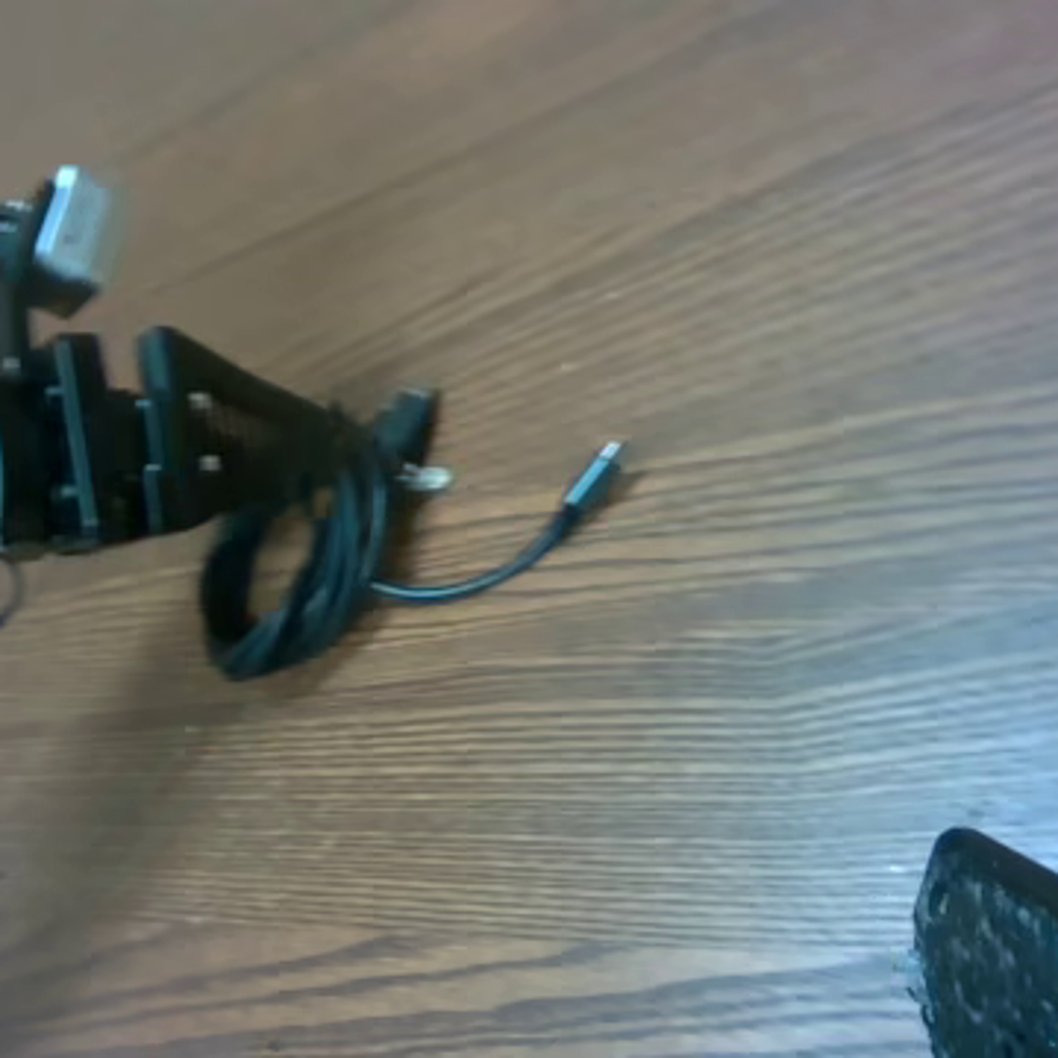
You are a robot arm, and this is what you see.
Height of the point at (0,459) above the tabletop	150 mm
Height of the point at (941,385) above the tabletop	0 mm
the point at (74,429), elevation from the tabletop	141 mm
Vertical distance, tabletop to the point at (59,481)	131 mm
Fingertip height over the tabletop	200 mm
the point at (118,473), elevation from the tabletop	124 mm
